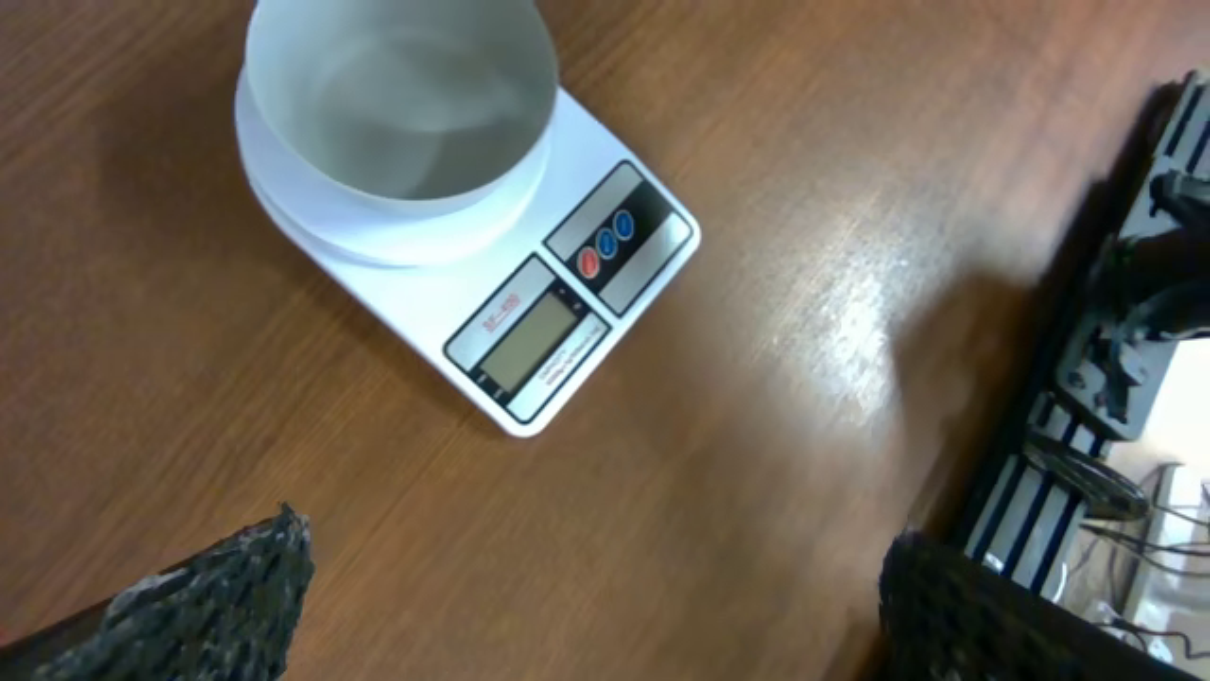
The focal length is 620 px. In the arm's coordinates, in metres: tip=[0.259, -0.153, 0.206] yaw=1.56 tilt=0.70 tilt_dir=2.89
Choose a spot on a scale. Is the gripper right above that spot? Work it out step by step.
Scale: at (532, 280)
Going straight down, the gripper lands at: (515, 500)
Gap right in the image ≈ 0.002 m
Gap up in the image ≈ 0.107 m
Image right, in the arm's axes = (cos(yaw), sin(yaw)) = (cos(1.56), sin(1.56)) = (0.011, 1.000)
Image up, in the arm's axes = (-sin(yaw), cos(yaw)) = (-1.000, 0.011)
Move = gap right × image right + gap up × image up = 0.002 × (0.011, 1.000) + 0.107 × (-1.000, 0.011) = (-0.107, 0.003) m
Target = tip + move = (0.259, -0.153) + (-0.107, 0.003) = (0.152, -0.150) m
Distance to move = √((-0.107)² + 0.003²) = 0.107 m
Lined up (within 0.02 m)? 0.107 ≥ 0.02, so no
